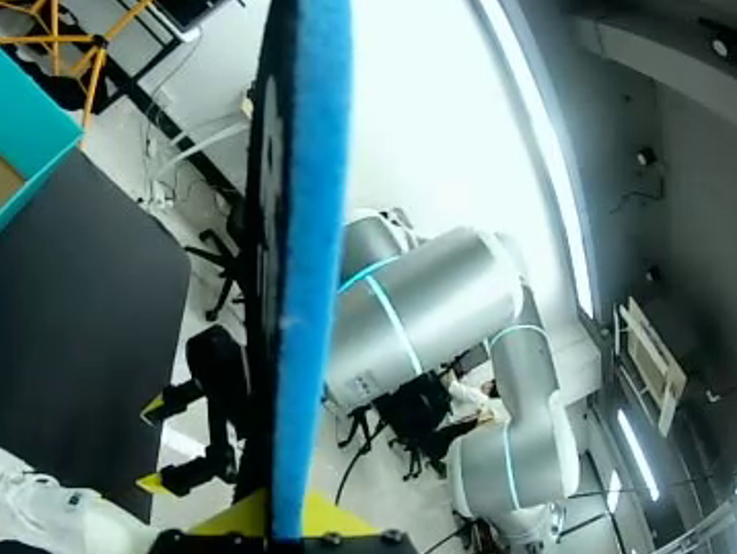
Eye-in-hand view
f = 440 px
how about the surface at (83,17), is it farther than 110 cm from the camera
yes
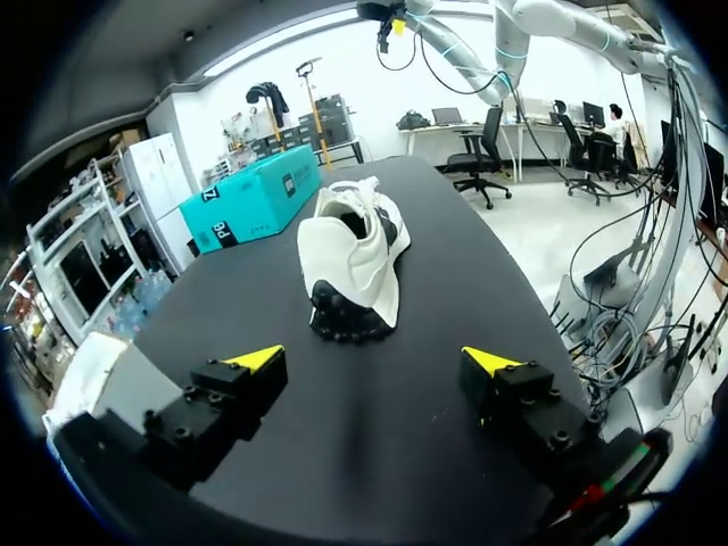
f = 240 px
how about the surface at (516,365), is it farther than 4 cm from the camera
yes
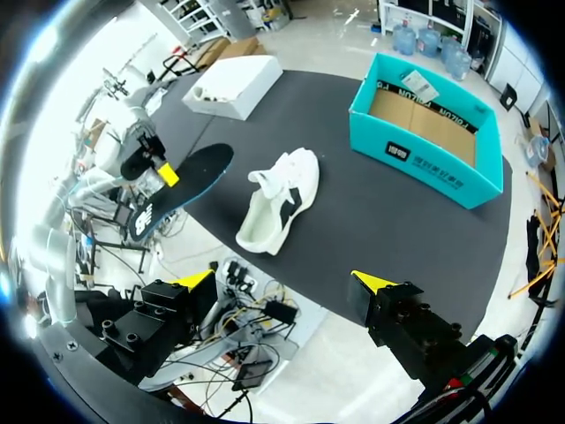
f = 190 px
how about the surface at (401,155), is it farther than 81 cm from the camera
no
